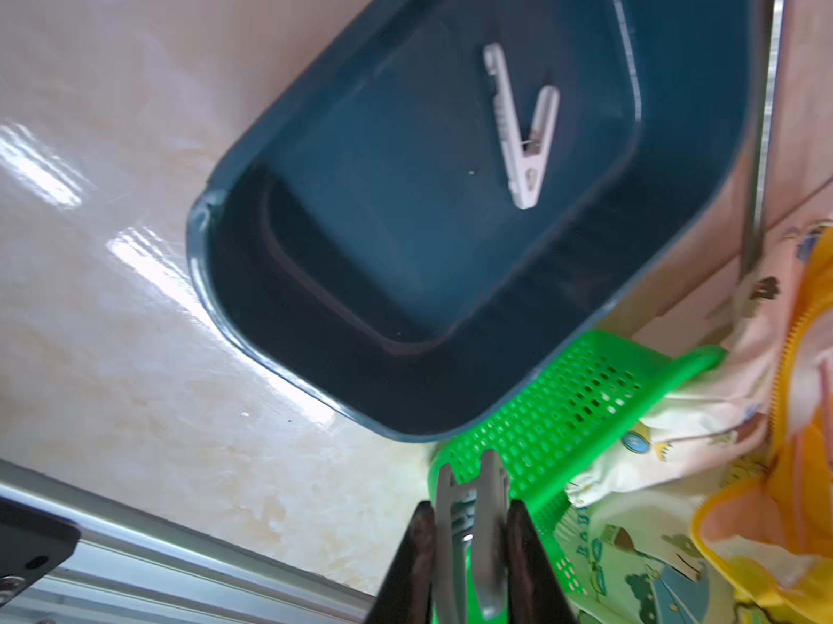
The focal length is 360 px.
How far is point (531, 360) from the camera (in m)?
0.201
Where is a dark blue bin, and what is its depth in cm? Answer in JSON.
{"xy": [375, 272], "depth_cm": 20.5}
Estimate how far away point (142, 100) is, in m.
0.135
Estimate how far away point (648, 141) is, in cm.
22.4
